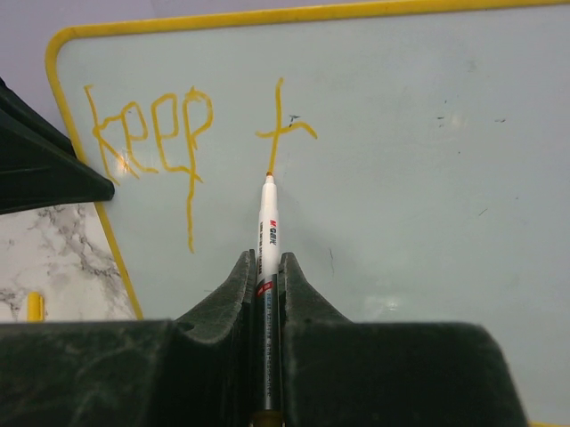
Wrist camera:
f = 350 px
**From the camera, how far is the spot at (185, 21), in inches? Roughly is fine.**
7

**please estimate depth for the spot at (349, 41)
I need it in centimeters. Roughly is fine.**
16

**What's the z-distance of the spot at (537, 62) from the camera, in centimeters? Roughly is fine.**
15

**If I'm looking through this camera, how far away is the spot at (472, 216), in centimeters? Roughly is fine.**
18

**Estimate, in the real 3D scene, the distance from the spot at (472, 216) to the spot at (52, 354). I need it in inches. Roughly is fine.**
8

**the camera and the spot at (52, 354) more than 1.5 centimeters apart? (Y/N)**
Y

